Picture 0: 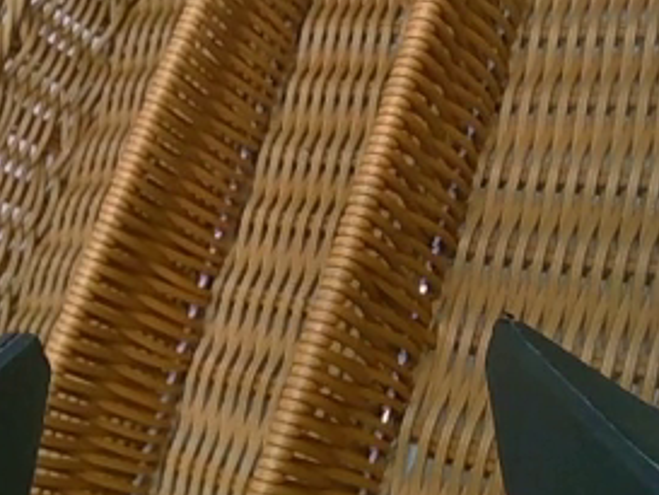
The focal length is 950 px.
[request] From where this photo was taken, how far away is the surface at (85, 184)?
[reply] 371 mm
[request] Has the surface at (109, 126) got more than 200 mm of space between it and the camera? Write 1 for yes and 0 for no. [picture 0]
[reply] 1
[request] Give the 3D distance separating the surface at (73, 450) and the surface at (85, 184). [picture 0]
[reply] 125 mm
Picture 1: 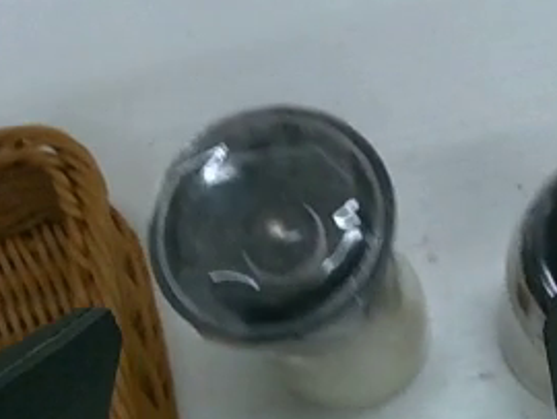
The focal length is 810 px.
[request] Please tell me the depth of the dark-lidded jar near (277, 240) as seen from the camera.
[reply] 197 mm
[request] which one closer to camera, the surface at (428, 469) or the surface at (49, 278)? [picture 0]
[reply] the surface at (428, 469)
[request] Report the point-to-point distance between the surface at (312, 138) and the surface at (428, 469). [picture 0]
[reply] 119 mm
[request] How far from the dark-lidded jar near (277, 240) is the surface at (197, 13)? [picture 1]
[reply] 220 mm
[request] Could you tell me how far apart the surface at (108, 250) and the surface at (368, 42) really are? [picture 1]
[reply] 153 mm
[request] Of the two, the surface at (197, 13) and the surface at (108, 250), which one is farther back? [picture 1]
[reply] the surface at (197, 13)
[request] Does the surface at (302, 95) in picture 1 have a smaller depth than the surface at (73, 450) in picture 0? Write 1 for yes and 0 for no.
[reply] 0
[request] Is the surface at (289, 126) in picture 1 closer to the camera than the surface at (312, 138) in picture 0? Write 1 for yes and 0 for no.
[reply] 1
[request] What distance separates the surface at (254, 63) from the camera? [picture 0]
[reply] 323 mm
